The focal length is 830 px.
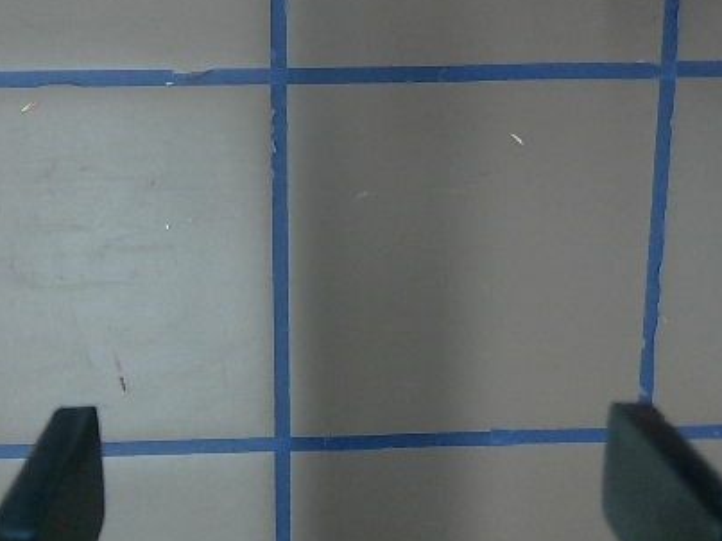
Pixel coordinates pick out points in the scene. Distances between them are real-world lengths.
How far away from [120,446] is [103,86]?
227 millimetres

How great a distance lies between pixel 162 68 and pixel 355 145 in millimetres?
126

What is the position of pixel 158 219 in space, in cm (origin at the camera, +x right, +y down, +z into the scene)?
(-12.4, -3.1, 50.2)

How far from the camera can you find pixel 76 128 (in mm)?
485

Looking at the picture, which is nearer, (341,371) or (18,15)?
(18,15)

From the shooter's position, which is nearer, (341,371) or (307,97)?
(307,97)

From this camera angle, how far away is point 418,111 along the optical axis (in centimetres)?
51.0

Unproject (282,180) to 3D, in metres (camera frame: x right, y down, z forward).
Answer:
(-0.048, -0.056, 0.507)

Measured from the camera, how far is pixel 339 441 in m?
0.543

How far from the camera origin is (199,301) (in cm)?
51.5

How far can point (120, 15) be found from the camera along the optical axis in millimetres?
475

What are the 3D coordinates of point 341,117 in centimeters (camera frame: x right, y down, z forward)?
(-1.2, -9.4, 50.4)

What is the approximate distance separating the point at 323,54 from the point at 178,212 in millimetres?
131

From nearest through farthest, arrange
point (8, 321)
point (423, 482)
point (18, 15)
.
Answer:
1. point (18, 15)
2. point (8, 321)
3. point (423, 482)

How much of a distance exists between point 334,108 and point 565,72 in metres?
0.143

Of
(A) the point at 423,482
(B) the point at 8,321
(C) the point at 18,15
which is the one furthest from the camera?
(A) the point at 423,482

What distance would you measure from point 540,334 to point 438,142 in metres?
0.140

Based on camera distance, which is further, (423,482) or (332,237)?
(423,482)

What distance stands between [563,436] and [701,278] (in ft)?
0.438

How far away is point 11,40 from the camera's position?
47.0cm

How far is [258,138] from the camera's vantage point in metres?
0.500

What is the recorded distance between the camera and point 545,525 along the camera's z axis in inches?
22.47

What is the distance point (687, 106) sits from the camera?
20.91 inches
